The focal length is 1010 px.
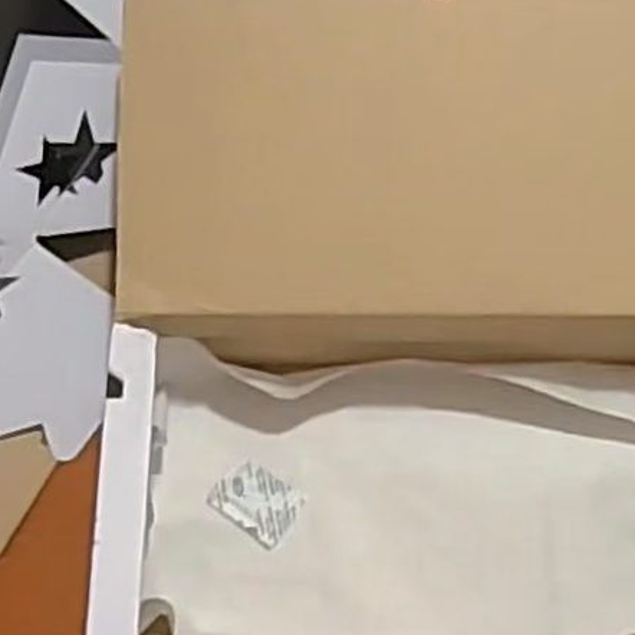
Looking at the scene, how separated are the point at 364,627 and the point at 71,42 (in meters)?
0.311

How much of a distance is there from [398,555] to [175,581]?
0.350 ft

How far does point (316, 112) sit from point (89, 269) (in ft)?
0.493

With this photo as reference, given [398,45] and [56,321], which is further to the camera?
[56,321]

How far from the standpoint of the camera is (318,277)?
44.6 centimetres

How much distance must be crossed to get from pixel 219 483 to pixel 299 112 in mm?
188

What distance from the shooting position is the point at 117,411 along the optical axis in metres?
0.425

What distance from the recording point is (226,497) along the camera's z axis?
0.503 metres

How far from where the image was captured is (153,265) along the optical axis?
0.433 meters

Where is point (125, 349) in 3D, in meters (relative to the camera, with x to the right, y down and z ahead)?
(-0.081, 0.013, 0.431)

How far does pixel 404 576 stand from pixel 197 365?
14.5 cm

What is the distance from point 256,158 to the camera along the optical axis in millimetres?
435

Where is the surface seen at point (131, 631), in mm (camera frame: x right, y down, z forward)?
(-72, 120, 403)

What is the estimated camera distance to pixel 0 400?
504mm

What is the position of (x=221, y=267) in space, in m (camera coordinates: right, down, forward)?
(-0.041, -0.022, 0.438)

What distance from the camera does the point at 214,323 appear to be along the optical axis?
461 mm

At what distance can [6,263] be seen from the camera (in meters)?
0.485

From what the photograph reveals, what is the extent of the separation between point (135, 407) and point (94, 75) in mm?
170

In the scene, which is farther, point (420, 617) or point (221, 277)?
point (420, 617)

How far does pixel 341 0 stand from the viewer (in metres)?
0.428

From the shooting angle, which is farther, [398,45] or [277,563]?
[277,563]
